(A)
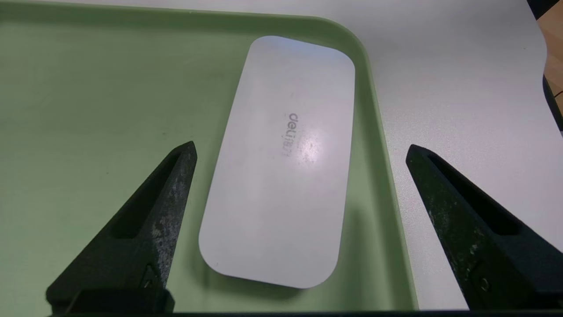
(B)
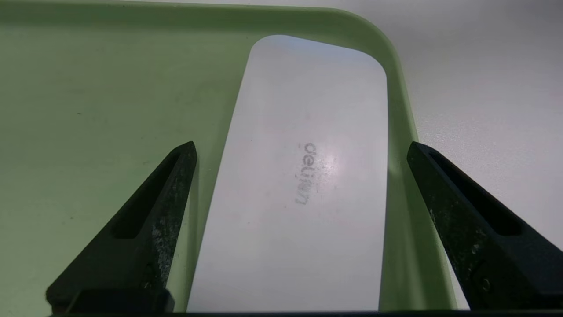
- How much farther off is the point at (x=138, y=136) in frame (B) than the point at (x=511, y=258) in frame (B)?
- 64 mm
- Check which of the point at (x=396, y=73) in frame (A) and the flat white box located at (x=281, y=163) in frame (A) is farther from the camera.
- The point at (x=396, y=73) in frame (A)
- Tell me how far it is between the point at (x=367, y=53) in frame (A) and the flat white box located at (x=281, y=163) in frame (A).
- 123 mm
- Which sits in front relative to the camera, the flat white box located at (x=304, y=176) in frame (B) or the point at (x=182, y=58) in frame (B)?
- The flat white box located at (x=304, y=176) in frame (B)
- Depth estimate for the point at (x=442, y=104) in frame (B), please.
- 156 mm
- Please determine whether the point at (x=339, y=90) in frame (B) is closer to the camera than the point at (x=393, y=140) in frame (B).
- Yes
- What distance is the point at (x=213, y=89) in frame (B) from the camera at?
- 143 mm
